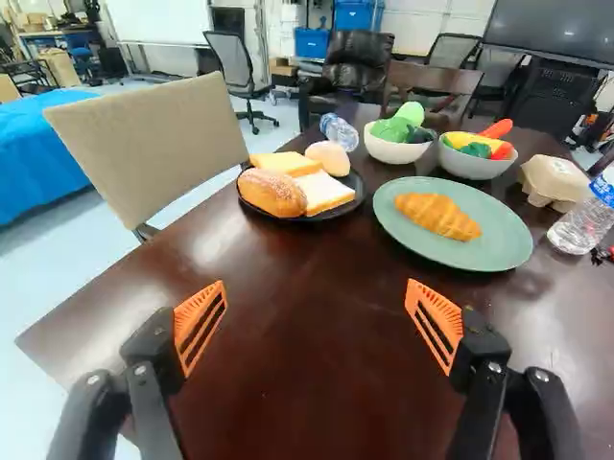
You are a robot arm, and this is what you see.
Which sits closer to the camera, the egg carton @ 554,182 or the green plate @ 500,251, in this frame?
Going with the green plate.
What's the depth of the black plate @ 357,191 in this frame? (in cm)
Looks like 46.5 centimetres.
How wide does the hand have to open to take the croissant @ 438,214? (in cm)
The croissant @ 438,214: about 6.4 centimetres.
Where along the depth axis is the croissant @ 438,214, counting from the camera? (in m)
It's roughly 0.372 metres from the lens.
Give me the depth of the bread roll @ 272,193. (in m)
The camera is 0.352 metres from the bread roll @ 272,193.
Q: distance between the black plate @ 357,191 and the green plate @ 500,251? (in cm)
My estimate is 25.9 centimetres.
